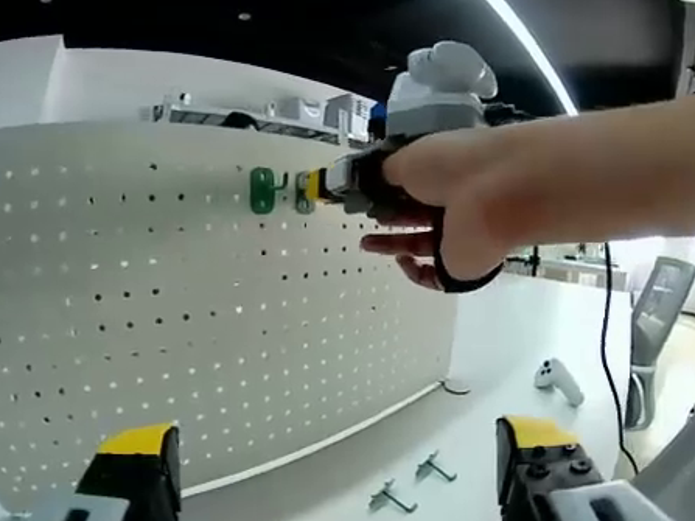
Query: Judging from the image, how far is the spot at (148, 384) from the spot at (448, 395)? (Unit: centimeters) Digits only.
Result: 47.0
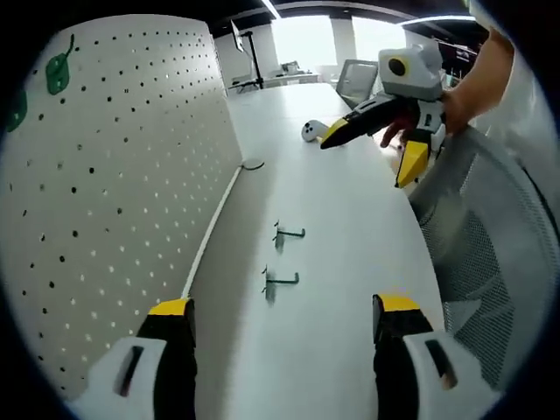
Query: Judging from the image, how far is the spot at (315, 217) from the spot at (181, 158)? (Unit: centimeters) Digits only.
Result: 22.2
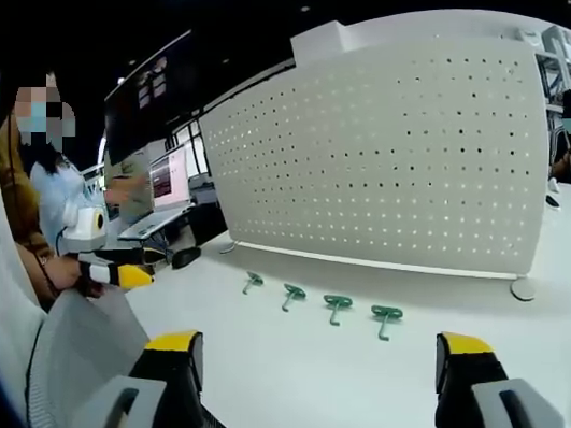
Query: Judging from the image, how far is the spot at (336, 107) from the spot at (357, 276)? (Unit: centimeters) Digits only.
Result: 28.9
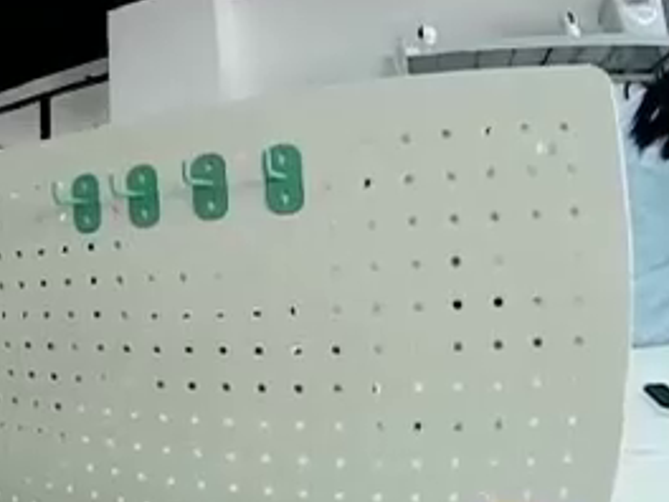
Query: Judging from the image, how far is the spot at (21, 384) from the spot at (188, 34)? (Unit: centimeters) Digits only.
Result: 282.0
